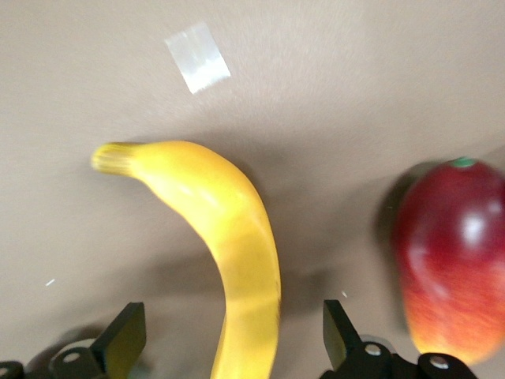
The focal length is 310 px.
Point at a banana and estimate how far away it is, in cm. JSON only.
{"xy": [229, 237], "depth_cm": 15.2}
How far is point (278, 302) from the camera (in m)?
0.164
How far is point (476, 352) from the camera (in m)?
0.161
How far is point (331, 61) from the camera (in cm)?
16.7
